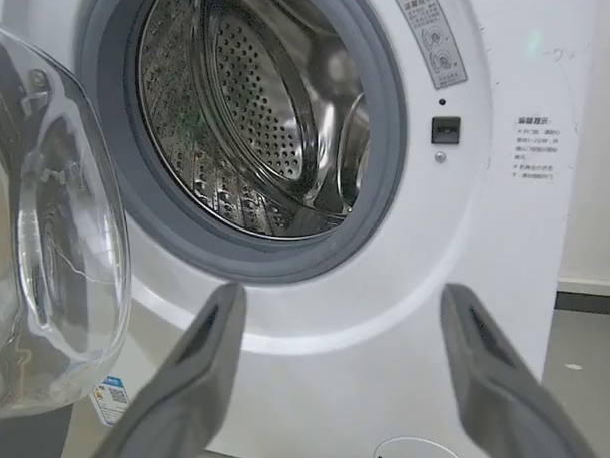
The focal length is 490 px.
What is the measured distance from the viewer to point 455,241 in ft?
1.397

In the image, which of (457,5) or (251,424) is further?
(251,424)

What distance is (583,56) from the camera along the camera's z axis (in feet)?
1.056

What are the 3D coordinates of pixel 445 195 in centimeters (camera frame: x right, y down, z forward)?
(12.0, -2.8, 41.7)

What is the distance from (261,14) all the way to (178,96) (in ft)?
0.606

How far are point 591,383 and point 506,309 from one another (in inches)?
18.86

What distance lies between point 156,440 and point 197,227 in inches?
20.74

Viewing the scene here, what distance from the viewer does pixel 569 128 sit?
0.342m

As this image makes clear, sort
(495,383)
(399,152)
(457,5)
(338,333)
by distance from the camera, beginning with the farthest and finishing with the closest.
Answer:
(338,333) → (399,152) → (457,5) → (495,383)

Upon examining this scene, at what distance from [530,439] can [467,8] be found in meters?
0.340

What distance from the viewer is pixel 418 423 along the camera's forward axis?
0.515 meters

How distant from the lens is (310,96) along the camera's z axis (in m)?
0.831

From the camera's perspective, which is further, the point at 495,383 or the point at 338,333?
the point at 338,333

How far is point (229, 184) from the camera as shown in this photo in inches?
34.07

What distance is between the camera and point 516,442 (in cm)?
7.1

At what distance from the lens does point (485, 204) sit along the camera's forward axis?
38.9 centimetres

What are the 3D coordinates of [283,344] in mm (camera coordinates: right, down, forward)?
(-23, 129, 547)

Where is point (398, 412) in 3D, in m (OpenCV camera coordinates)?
(0.101, 0.199, 0.517)

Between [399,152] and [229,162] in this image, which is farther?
[229,162]

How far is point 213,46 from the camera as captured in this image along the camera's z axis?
86.8 centimetres

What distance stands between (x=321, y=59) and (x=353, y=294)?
0.449m

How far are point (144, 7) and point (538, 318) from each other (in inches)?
18.25

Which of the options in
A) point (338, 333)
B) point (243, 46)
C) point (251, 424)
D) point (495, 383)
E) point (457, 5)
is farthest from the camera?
point (243, 46)
